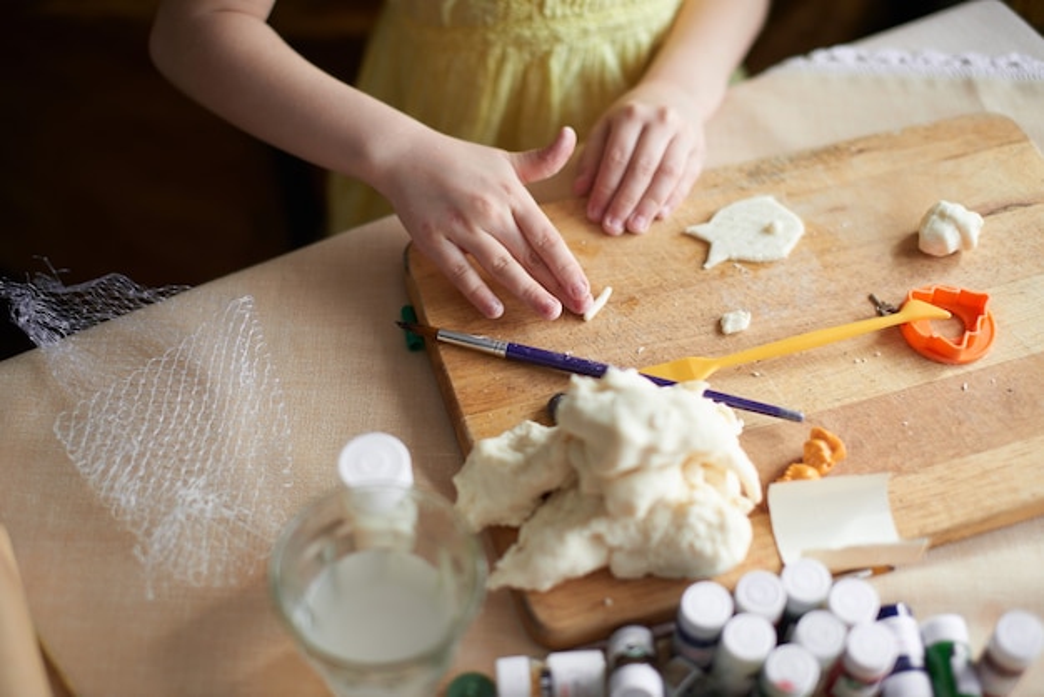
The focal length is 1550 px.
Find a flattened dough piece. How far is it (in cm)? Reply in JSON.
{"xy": [749, 232], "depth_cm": 72.1}
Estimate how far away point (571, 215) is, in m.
0.74
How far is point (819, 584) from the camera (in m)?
0.57
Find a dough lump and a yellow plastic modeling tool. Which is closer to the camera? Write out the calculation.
Dough lump: at (617, 486), depth ≈ 57.7 cm
Yellow plastic modeling tool: at (796, 342), depth ≈ 67.0 cm
Compare the depths: 57.7 < 67.0
Closer: dough lump
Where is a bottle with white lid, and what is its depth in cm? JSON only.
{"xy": [379, 489], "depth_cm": 56.6}
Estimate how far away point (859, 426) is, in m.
0.65
